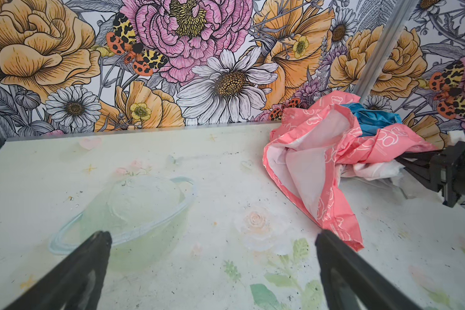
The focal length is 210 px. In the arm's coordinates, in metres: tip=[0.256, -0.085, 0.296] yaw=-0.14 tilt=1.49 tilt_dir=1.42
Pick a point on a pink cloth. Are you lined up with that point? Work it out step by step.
Pink cloth: at (335, 205)
Where the gripper would land if it went straight down: below the image
Gap right in the image ≈ 0.285 m
Gap up in the image ≈ 0.233 m
Image right, in the arm's axes = (cos(yaw), sin(yaw)) = (cos(-0.14), sin(-0.14)) = (0.990, -0.140)
Image up, in the arm's axes = (-sin(yaw), cos(yaw)) = (0.140, 0.990)
Move = gap right × image right + gap up × image up = 0.285 × (0.990, -0.140) + 0.233 × (0.140, 0.990) = (0.315, 0.191) m
Goal = tip + move = (0.256, -0.085) + (0.315, 0.191) = (0.571, 0.106) m
Length of the move = √(0.315² + 0.191²) = 0.368 m
Lined up (within 0.02 m)? 0.368 ≥ 0.02, so no
